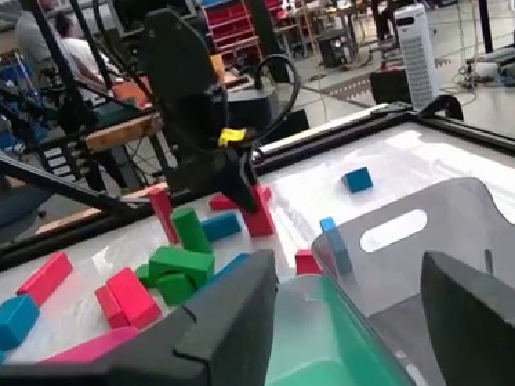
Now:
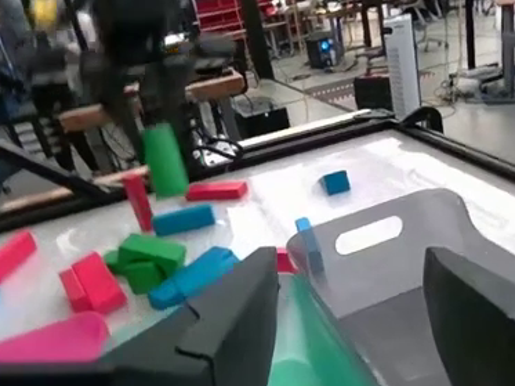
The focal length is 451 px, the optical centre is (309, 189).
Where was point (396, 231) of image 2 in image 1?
[421, 224]
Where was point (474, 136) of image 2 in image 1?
[497, 120]
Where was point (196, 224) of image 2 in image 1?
[224, 233]
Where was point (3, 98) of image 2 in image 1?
[31, 126]
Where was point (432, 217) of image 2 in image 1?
[457, 208]
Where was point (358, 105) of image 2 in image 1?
[376, 100]
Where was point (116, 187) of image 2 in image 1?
[143, 202]
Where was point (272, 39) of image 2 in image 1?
[285, 42]
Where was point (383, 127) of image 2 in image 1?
[401, 121]
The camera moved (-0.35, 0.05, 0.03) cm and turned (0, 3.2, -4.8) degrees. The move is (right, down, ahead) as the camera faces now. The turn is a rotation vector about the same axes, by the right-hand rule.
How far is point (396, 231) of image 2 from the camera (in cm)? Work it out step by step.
In image 1: (421, 224)
Lens distortion: small
With the camera's turn undone = (421, 224) rotated by (0, -3.2, 4.8) degrees = (391, 232)
Disparity in x = 391 - 396 = -5 px, too small to triangulate
Depth by eye ≈ 36.3 cm
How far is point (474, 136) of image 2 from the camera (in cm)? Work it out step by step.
In image 1: (497, 120)
Lens distortion: small
With the camera's turn undone = (497, 120) rotated by (0, -3.2, 4.8) degrees = (473, 136)
Disparity in x = 473 - 474 = -1 px, too small to triangulate
Depth by eye ≈ 293.4 cm
